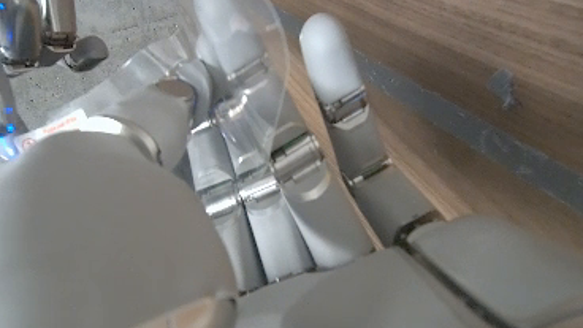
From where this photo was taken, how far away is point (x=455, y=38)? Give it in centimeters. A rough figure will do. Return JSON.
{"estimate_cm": 23}
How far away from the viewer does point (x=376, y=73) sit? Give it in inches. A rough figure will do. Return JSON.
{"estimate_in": 12}
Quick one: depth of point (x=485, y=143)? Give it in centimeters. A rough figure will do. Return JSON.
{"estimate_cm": 23}
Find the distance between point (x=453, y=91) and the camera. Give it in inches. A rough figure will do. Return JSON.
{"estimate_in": 9}
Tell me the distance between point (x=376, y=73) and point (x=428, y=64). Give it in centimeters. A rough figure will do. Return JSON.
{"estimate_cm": 5}
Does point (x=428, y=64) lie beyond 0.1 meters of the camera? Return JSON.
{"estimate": true}
